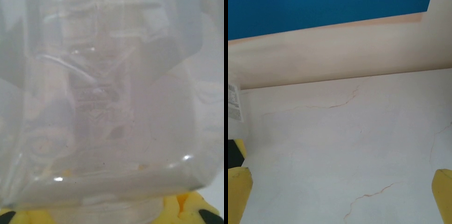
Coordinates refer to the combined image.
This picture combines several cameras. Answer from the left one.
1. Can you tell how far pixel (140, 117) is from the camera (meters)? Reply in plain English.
Pixel (140, 117) lies at roughly 0.144 m from the camera.
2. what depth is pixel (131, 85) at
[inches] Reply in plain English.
From the lens, pixel (131, 85) is about 5.9 in away.
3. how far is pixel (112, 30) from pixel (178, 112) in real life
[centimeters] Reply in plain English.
Pixel (178, 112) and pixel (112, 30) sit about 8.3 cm from each other.
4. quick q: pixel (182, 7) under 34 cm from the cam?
Yep.
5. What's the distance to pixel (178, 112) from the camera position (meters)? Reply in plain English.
The camera sees pixel (178, 112) at a depth of 0.151 m.
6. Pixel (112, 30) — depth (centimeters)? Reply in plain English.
Along the camera's viewing axis, pixel (112, 30) is 16.3 cm out.
